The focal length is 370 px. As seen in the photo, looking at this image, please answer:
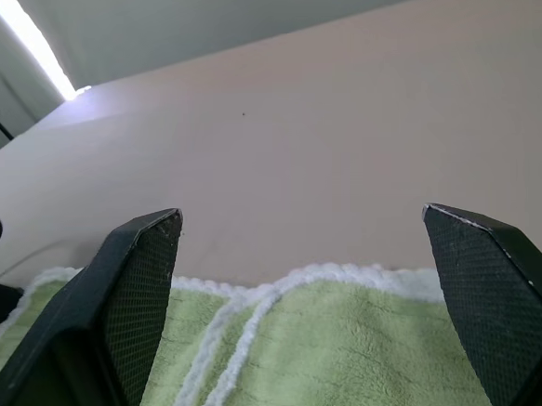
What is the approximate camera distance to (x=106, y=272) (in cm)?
6.5

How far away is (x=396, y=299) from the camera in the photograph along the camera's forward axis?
0.154 m

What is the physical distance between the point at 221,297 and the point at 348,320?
7.1 cm

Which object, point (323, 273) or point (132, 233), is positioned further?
point (323, 273)

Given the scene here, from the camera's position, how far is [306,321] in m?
0.163

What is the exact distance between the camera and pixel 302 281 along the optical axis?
7.05 inches

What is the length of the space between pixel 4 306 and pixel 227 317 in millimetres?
202

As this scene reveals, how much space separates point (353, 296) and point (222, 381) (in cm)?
6.7

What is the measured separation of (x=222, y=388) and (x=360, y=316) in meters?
0.065

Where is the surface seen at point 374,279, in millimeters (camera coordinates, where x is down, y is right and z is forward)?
(34, 46, 166)

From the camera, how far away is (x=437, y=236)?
0.095 m

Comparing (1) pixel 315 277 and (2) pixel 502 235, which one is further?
(1) pixel 315 277

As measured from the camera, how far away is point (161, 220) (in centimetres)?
8.7

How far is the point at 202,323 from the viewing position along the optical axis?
0.187 m

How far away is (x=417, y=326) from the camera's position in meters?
0.140

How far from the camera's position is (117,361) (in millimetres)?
62

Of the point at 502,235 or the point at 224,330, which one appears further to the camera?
the point at 224,330

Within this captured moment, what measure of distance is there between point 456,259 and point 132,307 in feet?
0.231

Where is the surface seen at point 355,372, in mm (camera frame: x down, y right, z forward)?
(63, 32, 138)

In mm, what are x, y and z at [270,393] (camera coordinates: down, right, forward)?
(76, 0, 147)

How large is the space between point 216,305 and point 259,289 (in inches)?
1.00
